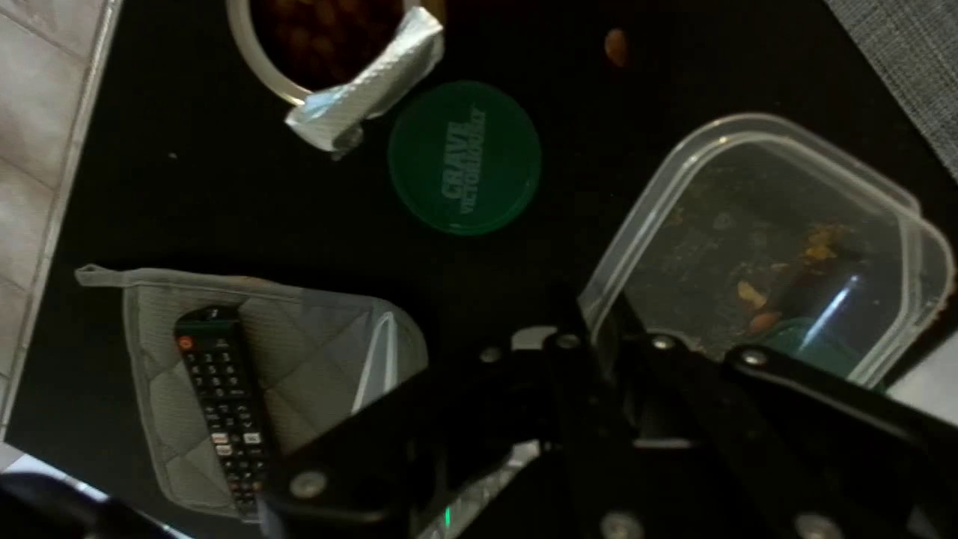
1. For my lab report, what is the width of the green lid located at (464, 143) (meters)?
I'd estimate 0.087 m.
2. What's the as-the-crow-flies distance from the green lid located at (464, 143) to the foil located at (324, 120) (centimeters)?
My estimate is 9.9 cm.
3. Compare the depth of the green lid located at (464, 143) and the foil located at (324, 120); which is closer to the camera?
Going with the foil.
